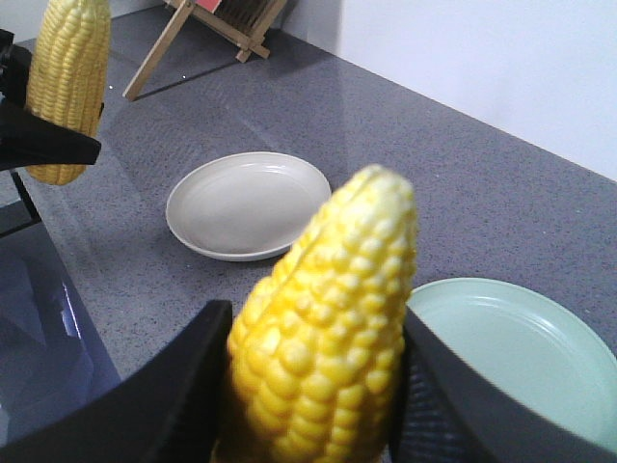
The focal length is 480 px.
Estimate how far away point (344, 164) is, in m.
0.689
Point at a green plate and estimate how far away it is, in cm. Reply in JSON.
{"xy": [527, 344], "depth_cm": 42.6}
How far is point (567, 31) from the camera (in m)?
0.572
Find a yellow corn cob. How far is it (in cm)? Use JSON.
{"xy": [315, 344], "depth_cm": 8.3}
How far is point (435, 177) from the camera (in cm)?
64.5
